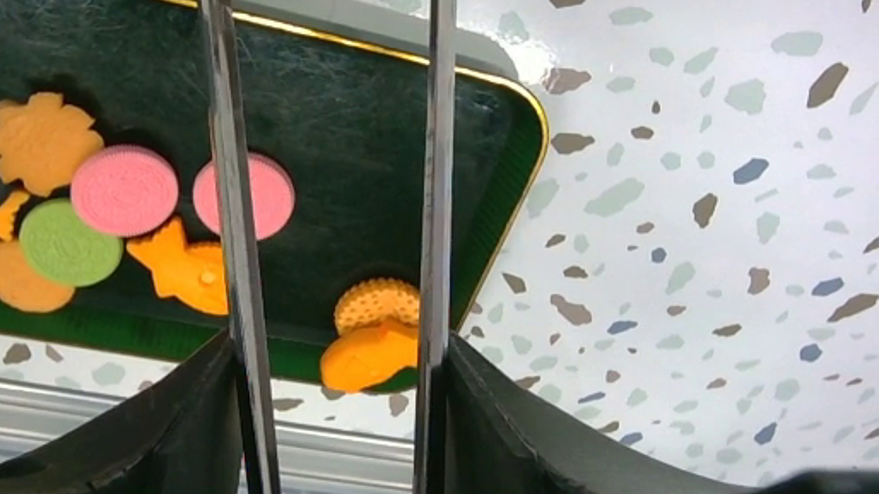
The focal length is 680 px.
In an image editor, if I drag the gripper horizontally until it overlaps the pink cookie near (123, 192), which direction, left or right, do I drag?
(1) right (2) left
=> (2)
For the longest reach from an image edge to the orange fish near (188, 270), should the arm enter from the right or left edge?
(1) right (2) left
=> (1)
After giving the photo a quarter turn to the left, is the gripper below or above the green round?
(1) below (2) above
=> (2)
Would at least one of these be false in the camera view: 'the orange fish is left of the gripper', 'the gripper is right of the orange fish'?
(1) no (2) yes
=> (1)
